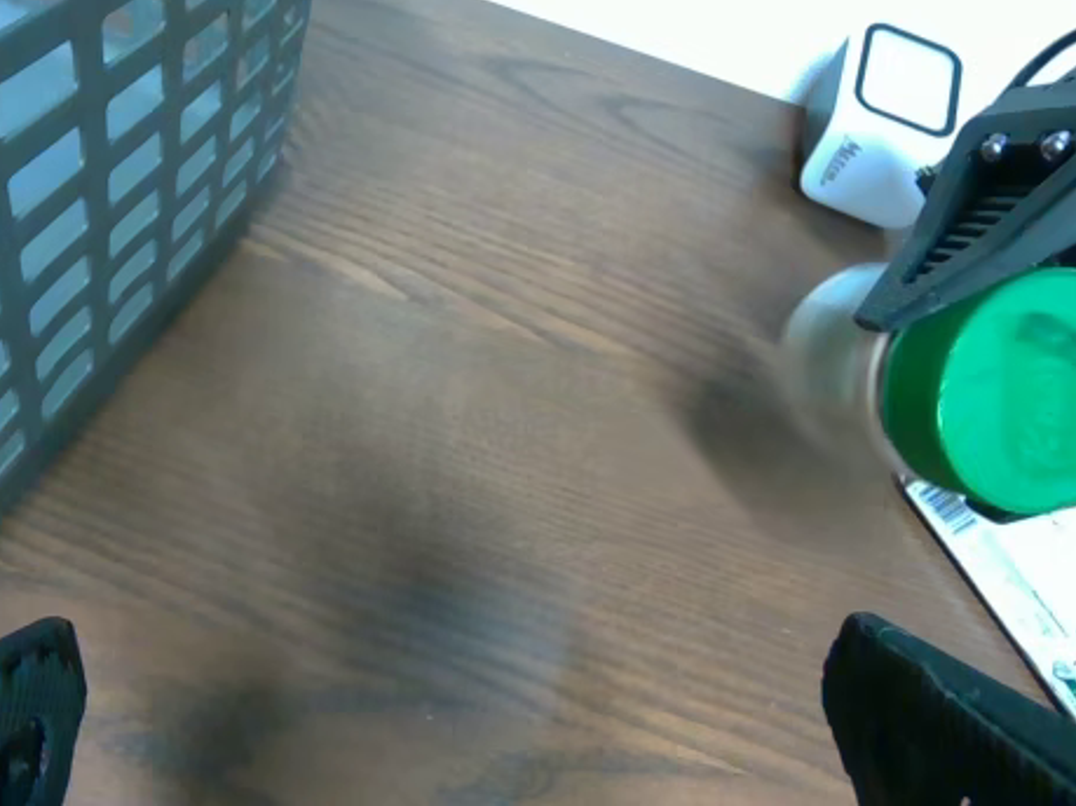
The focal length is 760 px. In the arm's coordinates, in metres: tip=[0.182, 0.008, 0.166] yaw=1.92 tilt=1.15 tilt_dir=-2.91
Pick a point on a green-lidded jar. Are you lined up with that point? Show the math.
Green-lidded jar: pixel (1023, 383)
Going straight down, the gripper lands: below the image
Offset right in the image ≈ 0.158 m
Offset up in the image ≈ 0.092 m
Image right, in the arm's axes = (cos(yaw), sin(yaw)) = (cos(1.92), sin(1.92)) = (-0.342, 0.940)
Image up, in the arm's axes = (-sin(yaw), cos(yaw)) = (-0.940, -0.342)
Move = offset right × image right + offset up × image up = 0.158 × (-0.342, 0.940) + 0.092 × (-0.940, -0.342) = (-0.141, 0.117) m
New position = tip + move = (0.182, 0.008) + (-0.141, 0.117) = (0.041, 0.125) m
Distance to move = √((-0.141)² + 0.117²) = 0.183 m
Lined up (within 0.02 m)? 0.183 ≥ 0.02, so no
